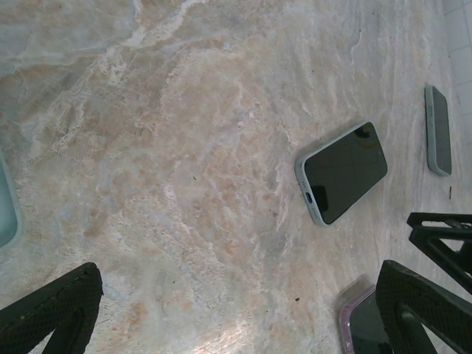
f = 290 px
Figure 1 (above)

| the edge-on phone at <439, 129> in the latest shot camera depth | 480 mm. |
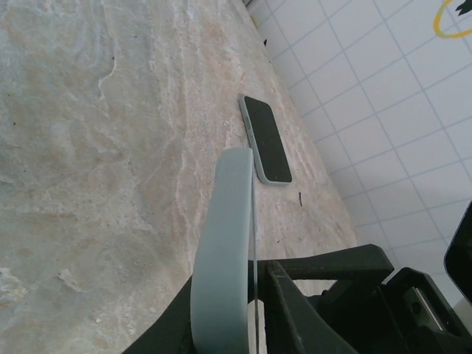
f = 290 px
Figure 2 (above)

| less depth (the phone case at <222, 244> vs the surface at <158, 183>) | The phone case at <222, 244>. |
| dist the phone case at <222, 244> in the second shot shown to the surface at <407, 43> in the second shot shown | 596 mm. |
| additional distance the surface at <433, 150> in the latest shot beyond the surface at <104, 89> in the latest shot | 225 mm. |
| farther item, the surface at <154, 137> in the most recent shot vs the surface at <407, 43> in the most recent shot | The surface at <407, 43> in the most recent shot. |
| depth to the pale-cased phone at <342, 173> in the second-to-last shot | 303 mm. |
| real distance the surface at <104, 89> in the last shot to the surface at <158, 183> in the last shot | 114 mm. |
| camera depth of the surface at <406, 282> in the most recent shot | 157 mm. |
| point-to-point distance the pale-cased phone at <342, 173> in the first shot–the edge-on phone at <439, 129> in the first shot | 299 mm. |
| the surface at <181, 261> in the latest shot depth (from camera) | 290 mm. |
